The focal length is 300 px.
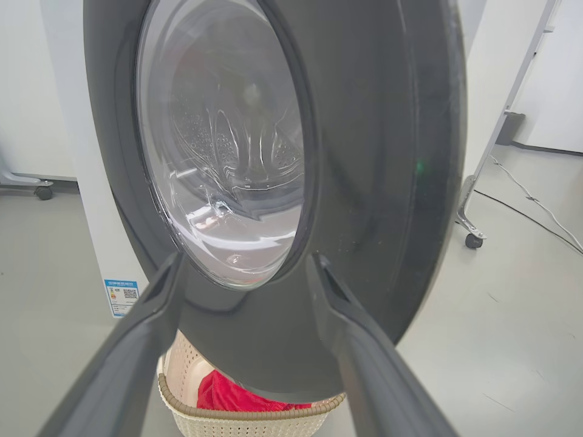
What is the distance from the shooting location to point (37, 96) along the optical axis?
32.05 inches

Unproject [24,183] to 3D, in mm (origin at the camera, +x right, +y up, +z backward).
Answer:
(-933, 127, -920)

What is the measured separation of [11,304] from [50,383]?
7.52 inches

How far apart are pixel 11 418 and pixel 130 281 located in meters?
0.27

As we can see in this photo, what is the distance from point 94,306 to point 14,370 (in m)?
0.16

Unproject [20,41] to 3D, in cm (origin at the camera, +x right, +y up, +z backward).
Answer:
(-76.0, 50.7, -73.7)

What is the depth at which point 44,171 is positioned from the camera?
935 millimetres

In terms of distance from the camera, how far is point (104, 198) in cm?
45.2

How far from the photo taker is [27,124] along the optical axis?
853 millimetres

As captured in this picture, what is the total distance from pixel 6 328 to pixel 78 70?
0.44 metres

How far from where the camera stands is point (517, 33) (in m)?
0.94

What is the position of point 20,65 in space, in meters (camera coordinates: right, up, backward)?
(-0.790, 0.456, -0.767)

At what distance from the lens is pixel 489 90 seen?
1.01m

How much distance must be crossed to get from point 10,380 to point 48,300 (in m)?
0.16

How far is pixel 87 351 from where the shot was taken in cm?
44.2

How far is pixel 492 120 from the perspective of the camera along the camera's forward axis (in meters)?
1.06

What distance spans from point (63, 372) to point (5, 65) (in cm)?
92.5

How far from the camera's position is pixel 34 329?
440 millimetres
